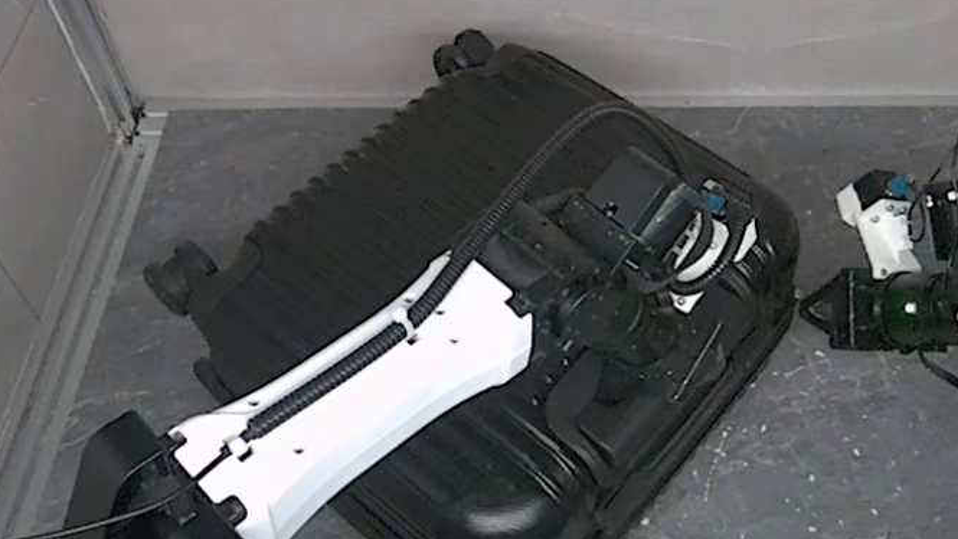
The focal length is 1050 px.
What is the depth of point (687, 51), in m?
1.226
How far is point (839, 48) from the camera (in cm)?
121.1
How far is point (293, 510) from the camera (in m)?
0.475
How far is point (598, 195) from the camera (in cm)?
63.2
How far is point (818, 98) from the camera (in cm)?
126.5
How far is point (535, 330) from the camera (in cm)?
55.3
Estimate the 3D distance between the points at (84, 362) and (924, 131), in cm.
93.4
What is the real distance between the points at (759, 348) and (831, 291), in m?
0.103
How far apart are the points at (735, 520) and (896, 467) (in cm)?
15.8
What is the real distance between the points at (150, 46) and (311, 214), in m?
0.483
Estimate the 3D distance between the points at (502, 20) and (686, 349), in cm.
57.1
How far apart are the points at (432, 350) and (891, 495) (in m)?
0.570
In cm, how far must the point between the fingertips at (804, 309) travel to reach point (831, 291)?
4.6
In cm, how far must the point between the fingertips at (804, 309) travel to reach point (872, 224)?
11.1
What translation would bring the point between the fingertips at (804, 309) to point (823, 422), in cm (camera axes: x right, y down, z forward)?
2.5, 10.9, 3.3
